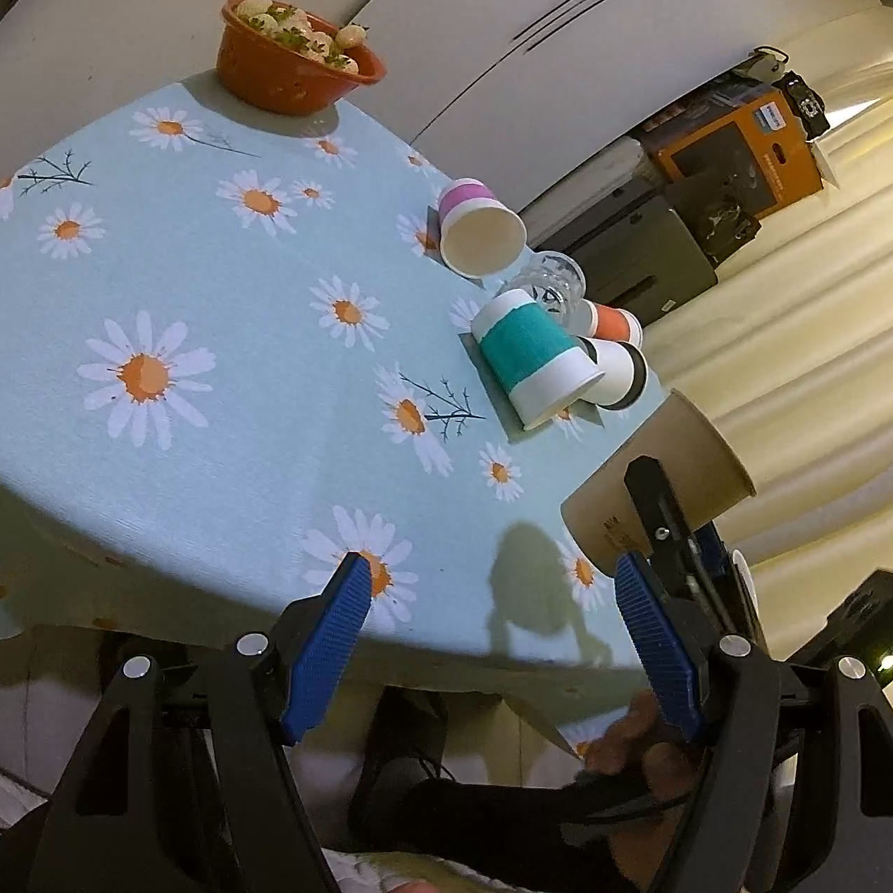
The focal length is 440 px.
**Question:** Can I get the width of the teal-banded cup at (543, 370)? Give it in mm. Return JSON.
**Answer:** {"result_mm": 60}

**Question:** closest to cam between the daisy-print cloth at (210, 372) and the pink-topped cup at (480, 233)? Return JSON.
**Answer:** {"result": "daisy-print cloth"}

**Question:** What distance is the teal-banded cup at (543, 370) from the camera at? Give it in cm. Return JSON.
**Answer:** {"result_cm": 29.6}

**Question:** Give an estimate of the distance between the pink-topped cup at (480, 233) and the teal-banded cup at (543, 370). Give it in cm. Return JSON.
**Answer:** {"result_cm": 14.2}

